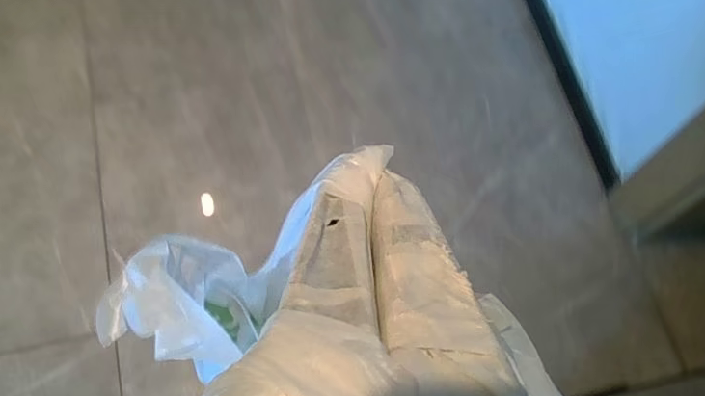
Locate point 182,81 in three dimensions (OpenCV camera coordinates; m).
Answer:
(-0.307, -0.208, 1.101)

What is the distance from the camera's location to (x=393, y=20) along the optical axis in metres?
1.176

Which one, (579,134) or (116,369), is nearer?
(116,369)

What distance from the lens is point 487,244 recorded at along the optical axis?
39.80 inches

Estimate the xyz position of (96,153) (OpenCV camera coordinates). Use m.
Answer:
(-0.434, -0.075, 1.024)

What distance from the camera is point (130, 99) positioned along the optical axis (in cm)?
107.2

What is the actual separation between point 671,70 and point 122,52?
34.40 inches

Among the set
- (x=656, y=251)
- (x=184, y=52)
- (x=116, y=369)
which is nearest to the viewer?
(x=116, y=369)

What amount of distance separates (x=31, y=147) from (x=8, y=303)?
0.268 meters

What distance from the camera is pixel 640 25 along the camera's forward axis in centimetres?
88.5

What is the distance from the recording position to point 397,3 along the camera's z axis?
3.910 ft

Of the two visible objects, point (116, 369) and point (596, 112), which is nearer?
point (116, 369)

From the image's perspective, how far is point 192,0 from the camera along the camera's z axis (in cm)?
116.0

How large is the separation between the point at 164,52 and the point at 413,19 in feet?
1.514

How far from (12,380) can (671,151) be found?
974 millimetres

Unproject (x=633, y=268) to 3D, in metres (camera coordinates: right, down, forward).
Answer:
(0.432, 0.111, 0.999)

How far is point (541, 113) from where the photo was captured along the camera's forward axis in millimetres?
1111

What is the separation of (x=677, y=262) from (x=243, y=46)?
81.0cm

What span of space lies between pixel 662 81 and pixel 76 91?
3.008 ft

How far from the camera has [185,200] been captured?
100.9cm

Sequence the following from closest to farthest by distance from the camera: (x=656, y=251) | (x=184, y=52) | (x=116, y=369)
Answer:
1. (x=116, y=369)
2. (x=656, y=251)
3. (x=184, y=52)

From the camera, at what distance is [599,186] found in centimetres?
105.1

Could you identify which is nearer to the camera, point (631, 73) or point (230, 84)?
point (631, 73)
